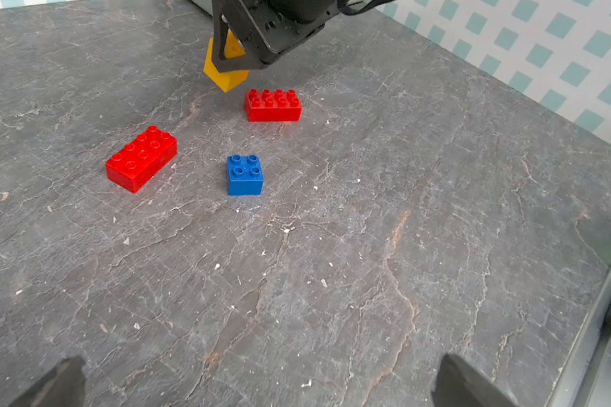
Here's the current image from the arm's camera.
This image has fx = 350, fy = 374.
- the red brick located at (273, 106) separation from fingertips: 34.1 cm
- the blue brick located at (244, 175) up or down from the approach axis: down
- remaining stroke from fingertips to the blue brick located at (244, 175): 23.3 cm
